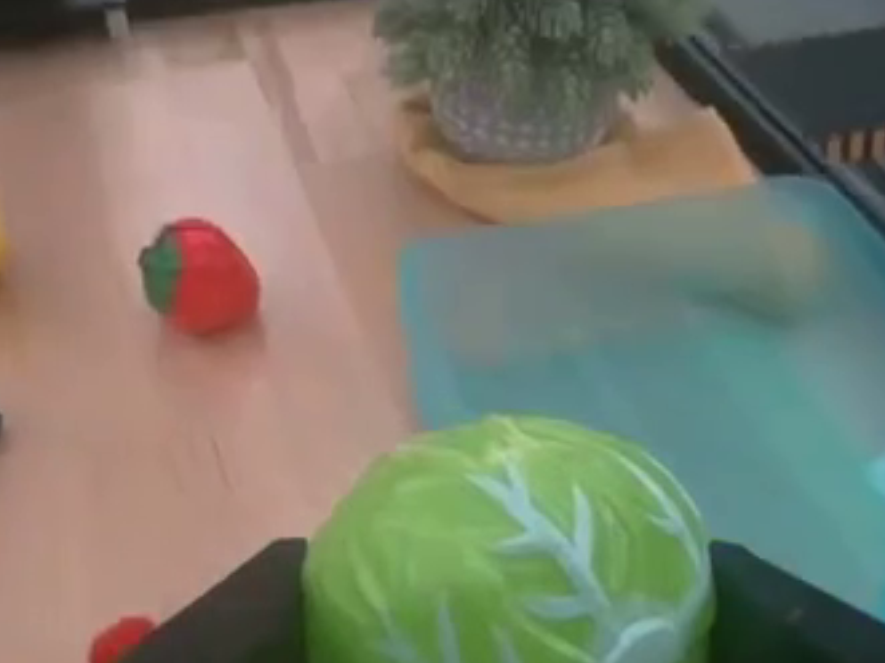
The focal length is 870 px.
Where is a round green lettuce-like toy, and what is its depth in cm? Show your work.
Pixel: (509, 586)
Opposite edges: (307, 653), (703, 645)
Apparent size = sqrt((703 - 307)**2 + (653 - 645)**2) = 396 px
True size ~ 4.2 cm
Depth = focal length * true size / apparent size = 870 * 4.2 / 396 = 9.2 cm
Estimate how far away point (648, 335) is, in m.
0.39
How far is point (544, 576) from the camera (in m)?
0.09
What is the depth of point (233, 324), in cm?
37.5
